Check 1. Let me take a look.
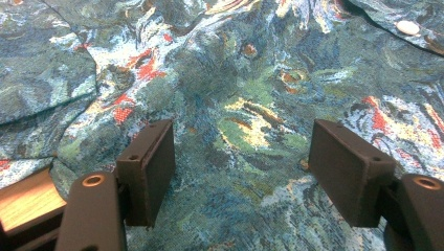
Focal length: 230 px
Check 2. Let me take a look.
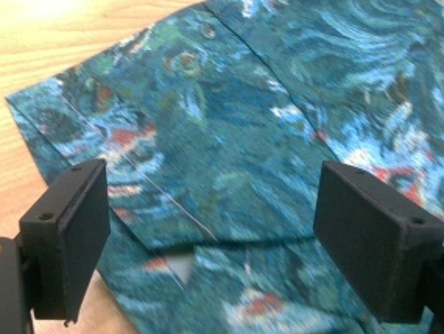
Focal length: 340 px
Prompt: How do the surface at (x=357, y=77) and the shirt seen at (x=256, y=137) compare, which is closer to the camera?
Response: The shirt seen at (x=256, y=137)

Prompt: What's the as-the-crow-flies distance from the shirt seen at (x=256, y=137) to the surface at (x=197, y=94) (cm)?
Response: 3.7 cm

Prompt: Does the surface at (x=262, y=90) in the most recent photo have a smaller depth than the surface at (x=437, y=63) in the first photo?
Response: No

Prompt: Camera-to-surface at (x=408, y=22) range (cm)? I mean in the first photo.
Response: 14.6 cm

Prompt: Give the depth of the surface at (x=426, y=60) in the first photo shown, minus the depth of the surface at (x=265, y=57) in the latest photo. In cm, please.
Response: -6.4 cm

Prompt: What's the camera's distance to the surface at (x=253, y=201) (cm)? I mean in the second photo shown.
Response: 14.2 cm

